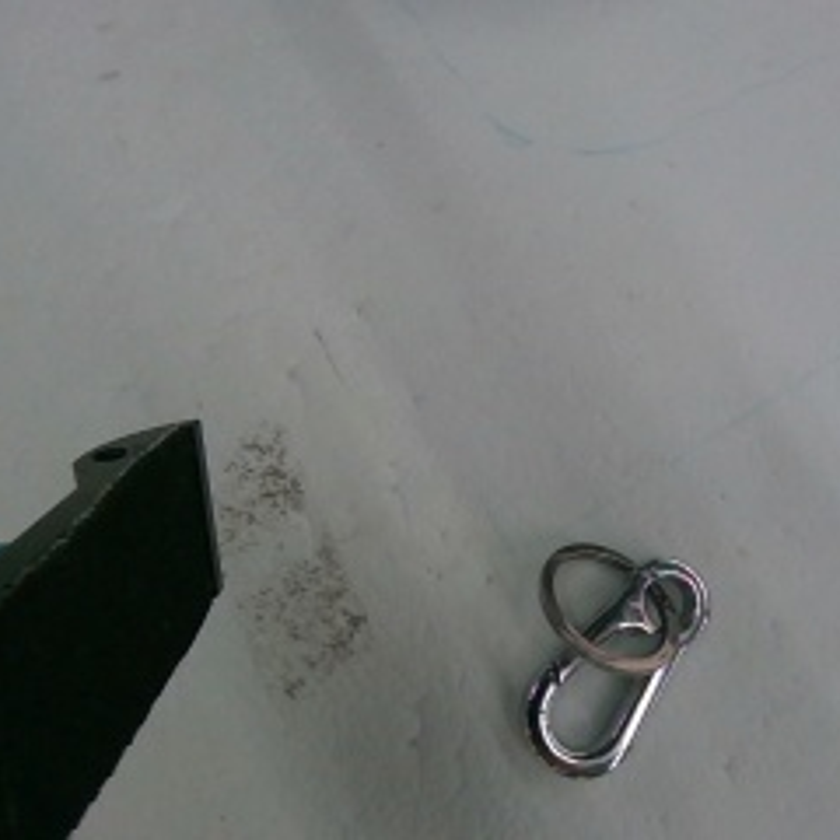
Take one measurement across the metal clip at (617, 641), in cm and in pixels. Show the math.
Physical size ≈ 4.3 cm
Edge pixels: (601, 776), (628, 560)
Size in the image = √((628 − 601)² + (776 − 560)²) = 218 px
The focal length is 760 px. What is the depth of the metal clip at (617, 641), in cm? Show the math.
Distance = focal length × physical size / size in the image = 760 × 4.3 / 218 = 15.0 cm
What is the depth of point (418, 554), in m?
0.159
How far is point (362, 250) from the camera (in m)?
0.178
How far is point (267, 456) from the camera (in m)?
0.161
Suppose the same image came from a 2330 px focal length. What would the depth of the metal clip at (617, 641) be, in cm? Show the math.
Distance = focal length × physical size / size in the image = 2330 × 4.3 / 218 = 46.0 cm
